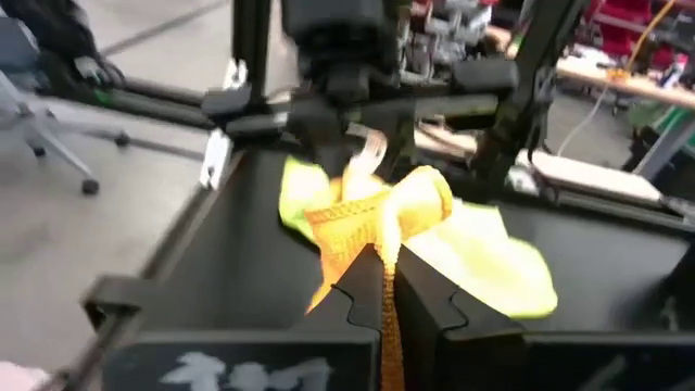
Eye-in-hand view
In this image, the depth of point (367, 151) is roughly 212 mm.
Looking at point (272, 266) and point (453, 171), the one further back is point (453, 171).
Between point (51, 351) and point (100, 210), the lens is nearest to point (51, 351).
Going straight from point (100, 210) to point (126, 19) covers 2314 mm.
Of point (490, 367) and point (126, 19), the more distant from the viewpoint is point (126, 19).
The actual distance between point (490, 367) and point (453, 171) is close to 482 mm.
